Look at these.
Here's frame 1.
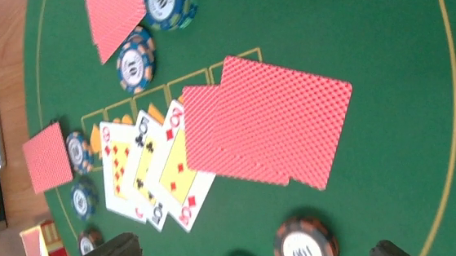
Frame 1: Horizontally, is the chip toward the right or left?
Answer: Right.
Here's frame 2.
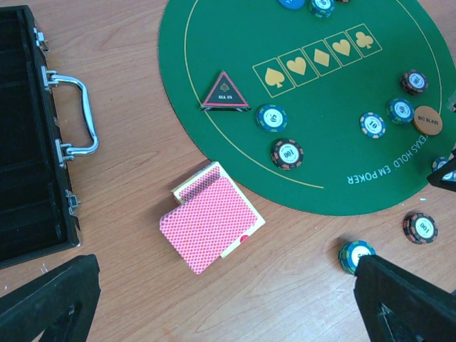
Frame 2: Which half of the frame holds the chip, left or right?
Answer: Right.
